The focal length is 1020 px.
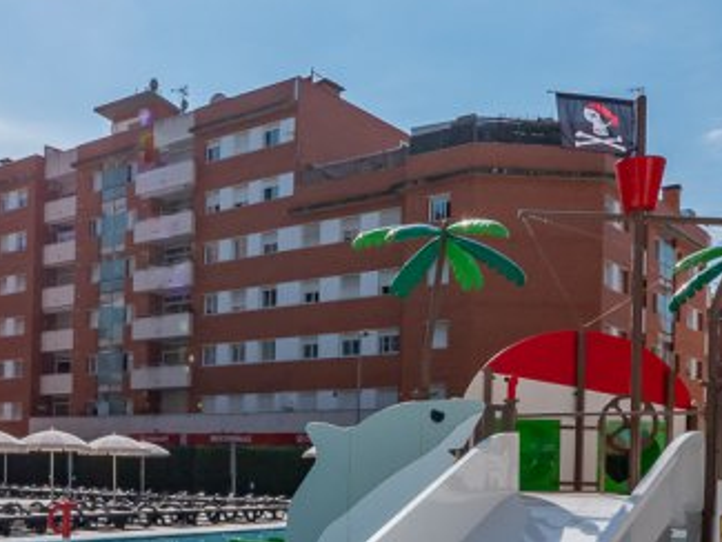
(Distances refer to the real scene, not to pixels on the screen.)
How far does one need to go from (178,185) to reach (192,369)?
10431 millimetres

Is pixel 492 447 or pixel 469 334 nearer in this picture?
pixel 492 447

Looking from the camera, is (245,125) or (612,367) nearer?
(612,367)

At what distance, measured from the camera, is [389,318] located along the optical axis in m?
47.5

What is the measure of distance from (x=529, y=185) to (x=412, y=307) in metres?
7.24

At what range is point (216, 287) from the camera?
2123 inches

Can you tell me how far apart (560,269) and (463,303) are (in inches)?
169

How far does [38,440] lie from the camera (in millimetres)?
26578

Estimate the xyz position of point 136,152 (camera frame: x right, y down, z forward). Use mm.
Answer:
(-13451, -7022, 59862)

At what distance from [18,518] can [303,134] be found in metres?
32.3

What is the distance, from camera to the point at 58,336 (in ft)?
201

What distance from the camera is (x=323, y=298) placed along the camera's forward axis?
163ft

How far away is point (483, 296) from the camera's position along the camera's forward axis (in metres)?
44.8

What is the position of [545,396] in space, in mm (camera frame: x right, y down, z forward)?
(3546, 2537, 20870)

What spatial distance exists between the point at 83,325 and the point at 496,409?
47.9 meters

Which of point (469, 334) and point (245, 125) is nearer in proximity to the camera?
point (469, 334)

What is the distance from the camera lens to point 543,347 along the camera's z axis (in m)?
20.1

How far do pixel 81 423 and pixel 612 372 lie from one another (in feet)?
133

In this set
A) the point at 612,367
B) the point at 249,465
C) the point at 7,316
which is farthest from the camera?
the point at 7,316

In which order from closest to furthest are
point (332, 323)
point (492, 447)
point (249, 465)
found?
point (492, 447) < point (249, 465) < point (332, 323)

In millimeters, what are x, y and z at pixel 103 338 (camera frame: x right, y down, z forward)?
(-15370, 4006, 58762)

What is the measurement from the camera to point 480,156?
151 feet

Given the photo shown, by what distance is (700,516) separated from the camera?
1486cm
